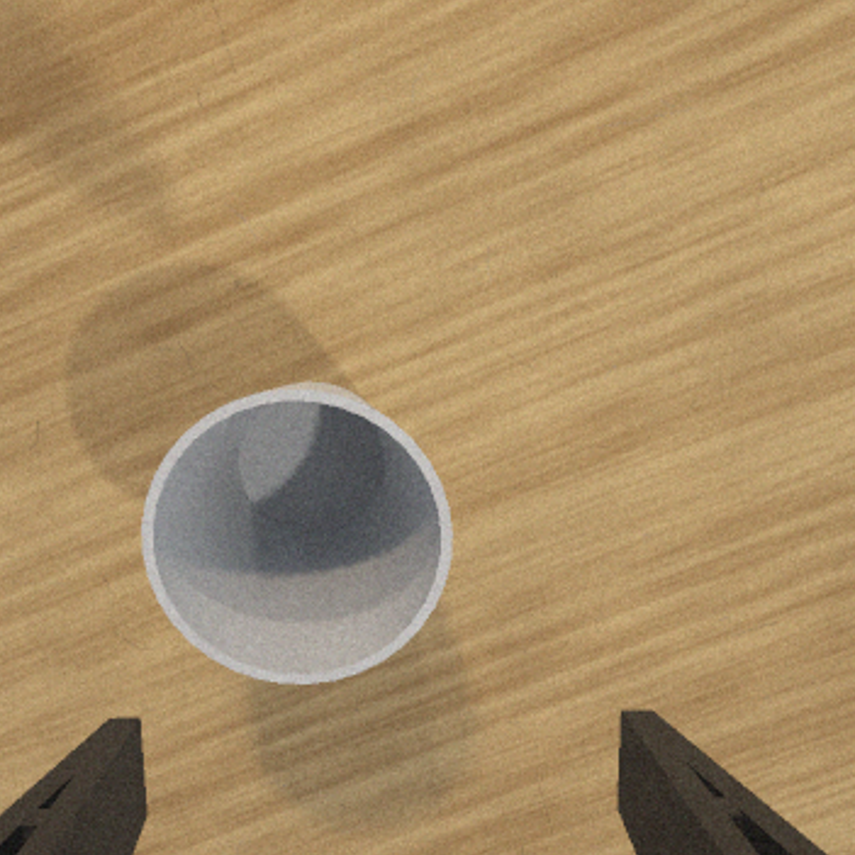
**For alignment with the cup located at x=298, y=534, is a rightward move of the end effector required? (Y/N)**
N

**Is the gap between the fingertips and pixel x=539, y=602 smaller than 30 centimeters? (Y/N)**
Y

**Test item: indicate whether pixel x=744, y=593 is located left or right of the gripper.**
right

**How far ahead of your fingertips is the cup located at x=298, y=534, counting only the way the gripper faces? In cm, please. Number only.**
21.4

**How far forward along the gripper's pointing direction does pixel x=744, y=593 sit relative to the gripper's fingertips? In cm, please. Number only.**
22.4

